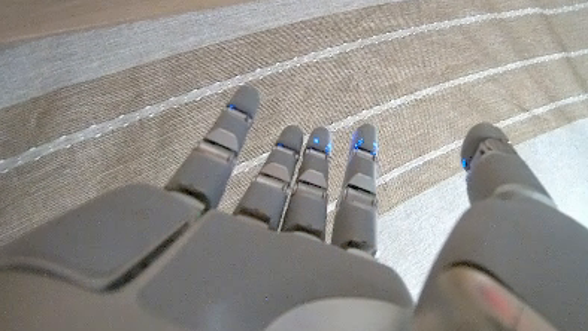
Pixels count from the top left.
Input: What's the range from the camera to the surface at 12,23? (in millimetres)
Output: It's 380 millimetres away.
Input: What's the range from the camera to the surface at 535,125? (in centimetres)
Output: 69.9 centimetres from the camera.
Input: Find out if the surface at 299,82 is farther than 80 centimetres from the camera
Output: No.
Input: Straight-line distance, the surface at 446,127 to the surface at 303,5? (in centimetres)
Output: Looks like 34.2 centimetres.
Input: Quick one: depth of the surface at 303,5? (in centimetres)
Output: 52.9 centimetres, roughly.
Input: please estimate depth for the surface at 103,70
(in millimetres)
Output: The depth is 458 millimetres.
